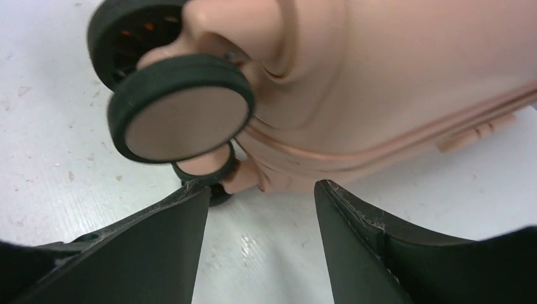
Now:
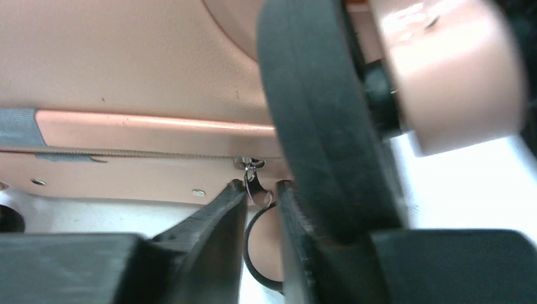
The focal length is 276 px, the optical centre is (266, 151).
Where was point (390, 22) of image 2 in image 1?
out of view
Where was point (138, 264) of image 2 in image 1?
on the gripper
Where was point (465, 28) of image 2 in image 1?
out of view
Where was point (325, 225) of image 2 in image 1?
on the gripper
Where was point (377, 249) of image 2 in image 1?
on the gripper
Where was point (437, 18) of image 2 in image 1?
out of view
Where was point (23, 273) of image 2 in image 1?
on the gripper
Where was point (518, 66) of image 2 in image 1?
out of view
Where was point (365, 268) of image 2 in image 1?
on the gripper
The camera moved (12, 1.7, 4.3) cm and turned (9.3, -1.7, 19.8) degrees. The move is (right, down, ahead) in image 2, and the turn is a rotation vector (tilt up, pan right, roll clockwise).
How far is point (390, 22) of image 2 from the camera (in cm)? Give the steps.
In image 1: out of view, so can't triangulate
Depth ≈ 6.0 cm
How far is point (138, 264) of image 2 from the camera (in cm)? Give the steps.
In image 1: it moves with the camera, so can't triangulate
Depth ≈ 3.7 cm
